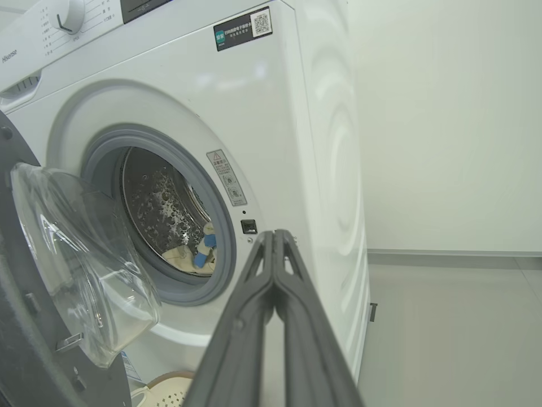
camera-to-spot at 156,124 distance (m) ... 0.38
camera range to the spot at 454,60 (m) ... 0.72
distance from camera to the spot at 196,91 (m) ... 0.32
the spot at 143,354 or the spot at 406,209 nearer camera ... spot at 143,354
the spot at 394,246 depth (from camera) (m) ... 0.97
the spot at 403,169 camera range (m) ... 0.86
